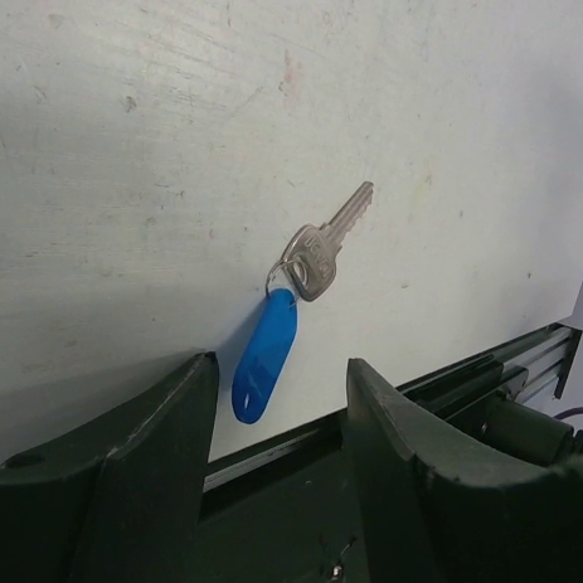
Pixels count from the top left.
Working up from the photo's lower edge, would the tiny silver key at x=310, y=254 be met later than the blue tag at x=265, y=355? yes
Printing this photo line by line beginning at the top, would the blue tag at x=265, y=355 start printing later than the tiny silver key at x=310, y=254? yes
